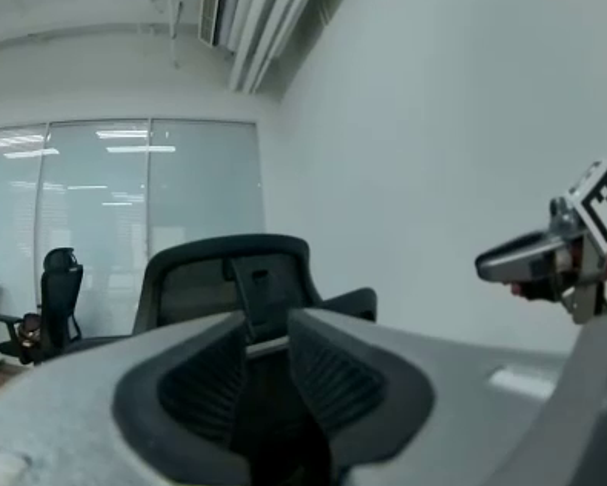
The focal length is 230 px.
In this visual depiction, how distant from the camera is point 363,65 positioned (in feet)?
3.634

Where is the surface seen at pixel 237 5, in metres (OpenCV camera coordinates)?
(-0.403, -1.702, 1.094)

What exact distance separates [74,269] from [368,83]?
2.297 metres

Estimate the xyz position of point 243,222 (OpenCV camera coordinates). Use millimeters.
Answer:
(-540, -182, 2054)

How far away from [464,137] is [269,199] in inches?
65.59

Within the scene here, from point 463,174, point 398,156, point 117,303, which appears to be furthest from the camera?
point 117,303

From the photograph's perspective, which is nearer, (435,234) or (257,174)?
(435,234)

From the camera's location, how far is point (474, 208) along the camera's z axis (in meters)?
0.788

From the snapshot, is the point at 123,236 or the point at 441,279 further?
the point at 123,236

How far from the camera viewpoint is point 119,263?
1.577 meters

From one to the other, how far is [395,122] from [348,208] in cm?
60.0

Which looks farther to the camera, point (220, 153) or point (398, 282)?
point (220, 153)

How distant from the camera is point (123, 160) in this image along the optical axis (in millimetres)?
1557

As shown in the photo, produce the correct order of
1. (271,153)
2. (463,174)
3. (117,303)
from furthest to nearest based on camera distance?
(271,153) → (117,303) → (463,174)

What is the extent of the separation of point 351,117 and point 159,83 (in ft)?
6.229

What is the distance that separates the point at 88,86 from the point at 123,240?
1617mm

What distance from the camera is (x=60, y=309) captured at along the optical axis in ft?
3.475

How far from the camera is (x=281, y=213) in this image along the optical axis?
2184 millimetres

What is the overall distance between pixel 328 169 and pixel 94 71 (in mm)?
2523

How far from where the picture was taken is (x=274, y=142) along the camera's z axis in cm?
216.7

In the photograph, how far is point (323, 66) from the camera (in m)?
1.434

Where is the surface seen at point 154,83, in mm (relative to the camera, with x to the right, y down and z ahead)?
(-1423, -1535, 1618)

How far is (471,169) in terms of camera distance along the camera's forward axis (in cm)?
76.8
